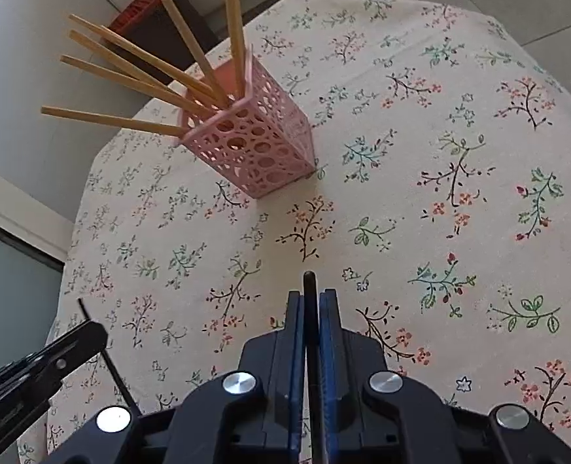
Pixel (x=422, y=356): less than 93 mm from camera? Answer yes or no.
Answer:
No
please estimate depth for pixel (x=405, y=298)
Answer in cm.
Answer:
~25.4 cm
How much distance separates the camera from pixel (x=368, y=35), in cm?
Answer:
~39.6 cm
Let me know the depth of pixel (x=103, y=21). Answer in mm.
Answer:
~1003 mm
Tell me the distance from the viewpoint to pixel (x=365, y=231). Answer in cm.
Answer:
~29.3 cm
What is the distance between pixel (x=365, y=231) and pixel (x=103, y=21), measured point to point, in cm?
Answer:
~112.6 cm
